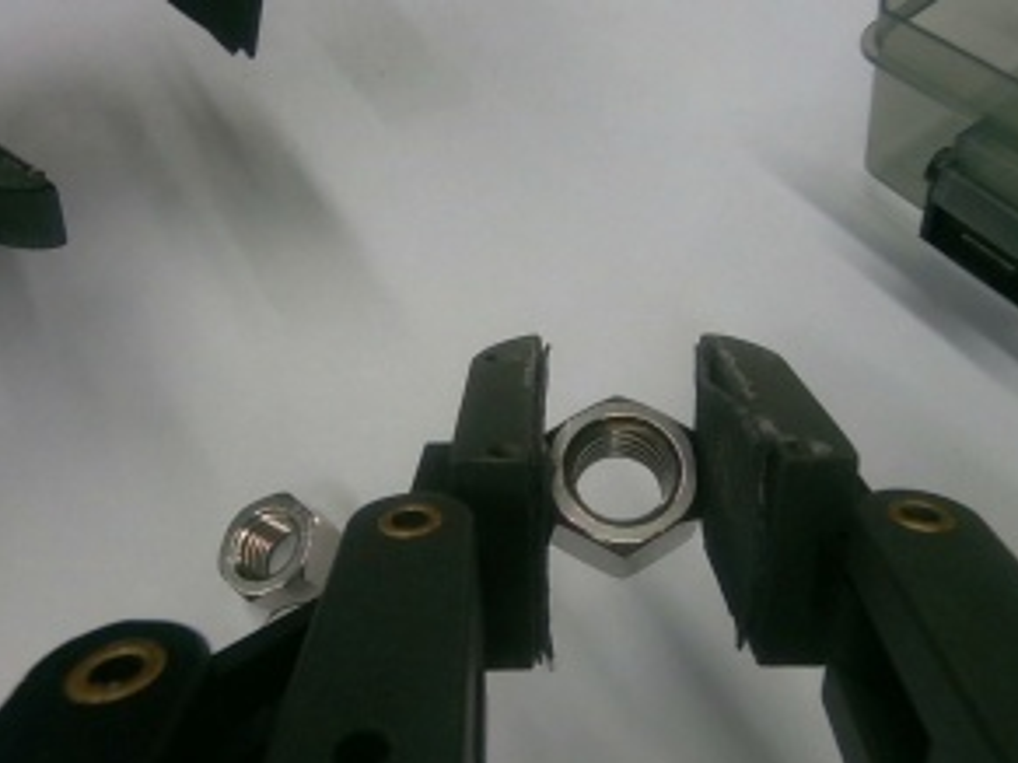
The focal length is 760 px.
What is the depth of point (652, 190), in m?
0.19
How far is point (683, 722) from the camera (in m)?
0.13
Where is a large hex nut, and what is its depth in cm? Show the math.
Pixel: (620, 428)
Edges: (624, 400), (624, 575)
Size in pixels = 575 − 400 = 175 px
True size ≈ 2.2 cm
Depth = focal length × true size ÷ size in pixels = 760 × 2.2 ÷ 175 = 9.6 cm
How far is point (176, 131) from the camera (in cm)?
24.6
